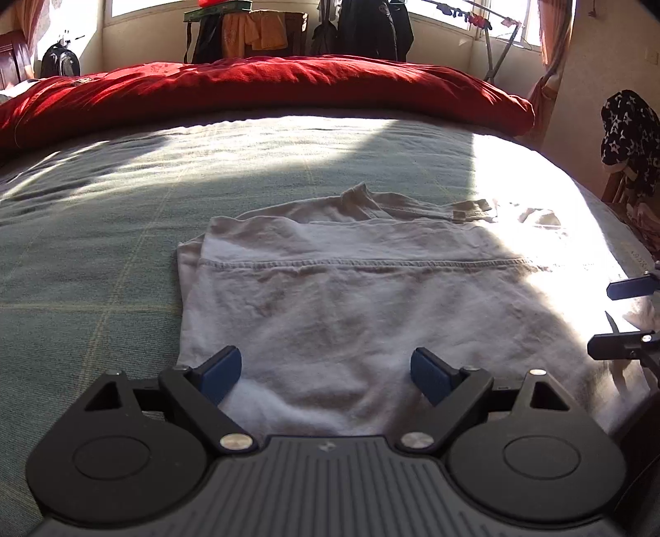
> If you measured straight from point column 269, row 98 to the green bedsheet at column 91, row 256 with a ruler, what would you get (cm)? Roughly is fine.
54
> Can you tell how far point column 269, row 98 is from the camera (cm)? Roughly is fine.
59
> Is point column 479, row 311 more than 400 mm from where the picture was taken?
Nope
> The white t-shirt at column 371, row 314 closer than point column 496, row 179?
Yep
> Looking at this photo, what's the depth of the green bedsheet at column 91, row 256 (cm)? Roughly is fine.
21
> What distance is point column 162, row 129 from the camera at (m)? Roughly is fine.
0.50
